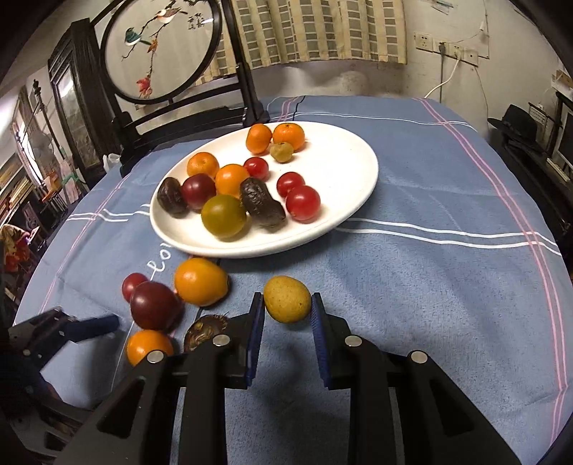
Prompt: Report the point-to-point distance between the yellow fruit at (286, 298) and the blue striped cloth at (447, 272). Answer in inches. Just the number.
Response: 5.2

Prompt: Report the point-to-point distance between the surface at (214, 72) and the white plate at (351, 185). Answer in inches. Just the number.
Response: 35.2

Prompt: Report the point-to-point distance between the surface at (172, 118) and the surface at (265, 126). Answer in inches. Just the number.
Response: 47.5

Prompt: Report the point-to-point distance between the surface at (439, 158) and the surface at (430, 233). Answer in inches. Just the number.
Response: 6.2

